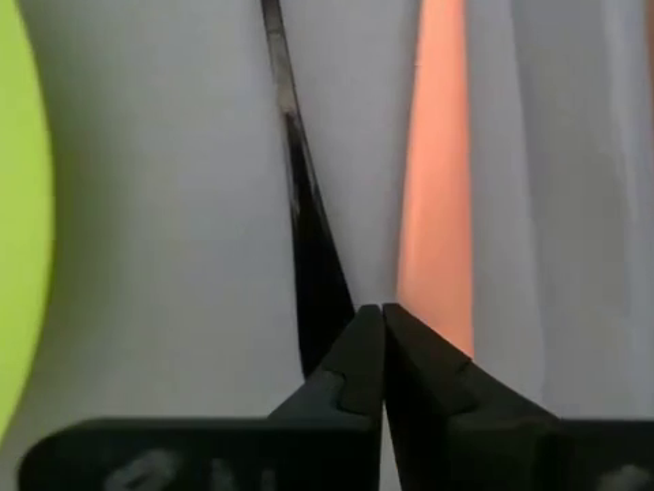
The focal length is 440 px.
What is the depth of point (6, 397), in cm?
9.9
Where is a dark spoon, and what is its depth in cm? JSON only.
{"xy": [296, 191], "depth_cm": 11.4}
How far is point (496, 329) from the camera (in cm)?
11.6
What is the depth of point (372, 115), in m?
0.115
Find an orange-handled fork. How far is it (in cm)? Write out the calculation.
Pixel: (436, 205)
Opposite edges: (405, 179), (470, 178)
Span in the image = √((470 − 405)² + (179 − 178)²) = 65 px
Physical span ≈ 1.6 cm
Depth = focal length × physical span / span in the image = 440 × 1.6 / 65 = 10.8 cm
